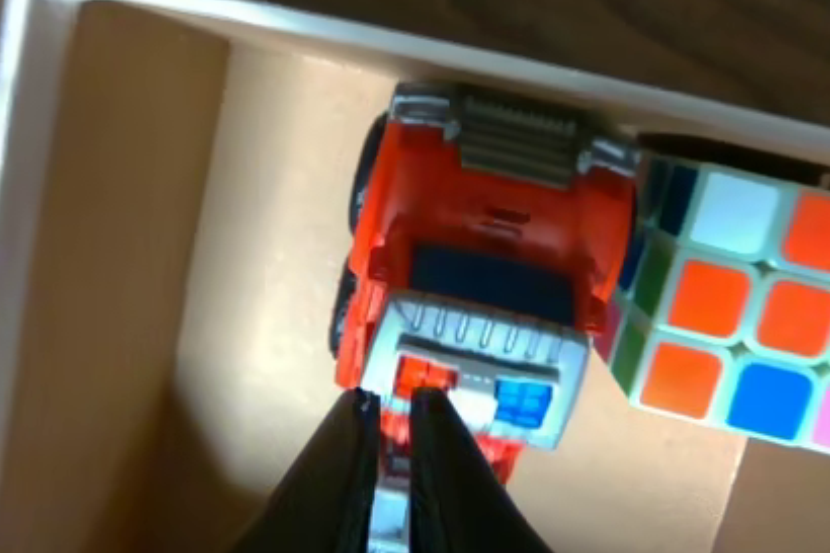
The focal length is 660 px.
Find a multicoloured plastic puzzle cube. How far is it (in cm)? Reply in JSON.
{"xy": [786, 274], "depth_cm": 13.9}
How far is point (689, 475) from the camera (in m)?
0.205
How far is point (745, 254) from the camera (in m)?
0.139
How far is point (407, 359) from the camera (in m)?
0.116
